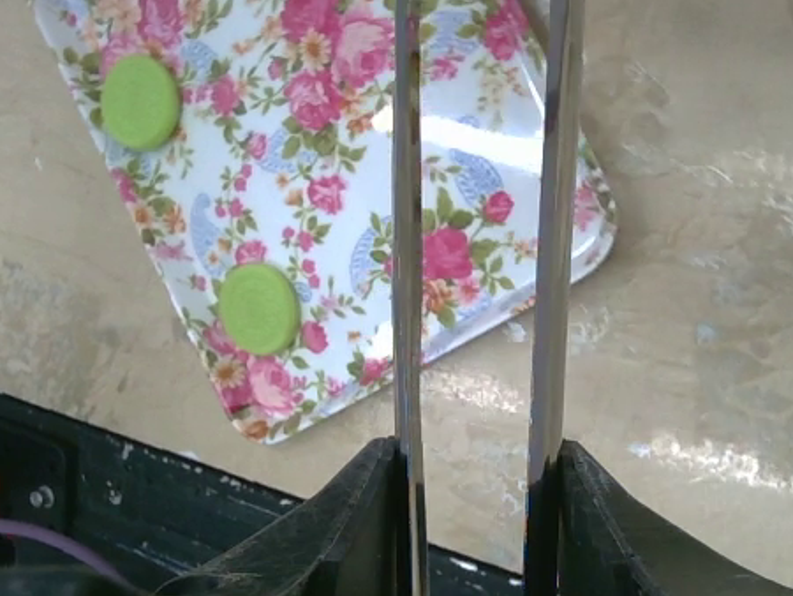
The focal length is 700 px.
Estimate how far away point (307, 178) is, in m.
0.314
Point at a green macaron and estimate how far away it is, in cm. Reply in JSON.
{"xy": [141, 103], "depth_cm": 33.3}
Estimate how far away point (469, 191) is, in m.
0.286
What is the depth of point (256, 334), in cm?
33.1
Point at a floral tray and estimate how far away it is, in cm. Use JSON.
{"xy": [270, 29], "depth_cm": 30.8}
